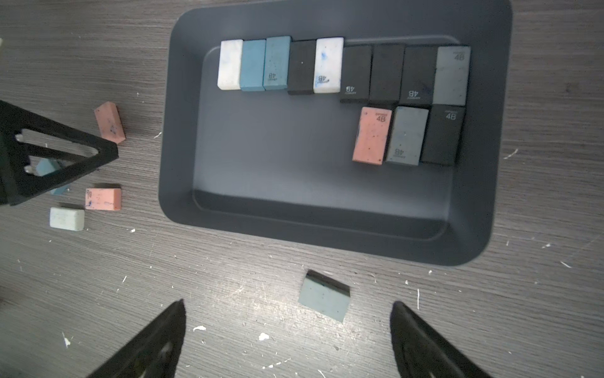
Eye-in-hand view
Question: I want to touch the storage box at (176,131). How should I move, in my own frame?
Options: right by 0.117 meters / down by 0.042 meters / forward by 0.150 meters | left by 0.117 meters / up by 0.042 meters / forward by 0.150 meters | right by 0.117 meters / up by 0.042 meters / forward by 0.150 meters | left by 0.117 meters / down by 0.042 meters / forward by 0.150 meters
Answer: left by 0.117 meters / up by 0.042 meters / forward by 0.150 meters

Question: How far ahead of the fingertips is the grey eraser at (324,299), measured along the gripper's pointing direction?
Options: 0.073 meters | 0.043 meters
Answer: 0.073 meters

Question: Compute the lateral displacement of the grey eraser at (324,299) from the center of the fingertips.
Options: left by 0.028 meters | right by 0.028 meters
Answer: right by 0.028 meters

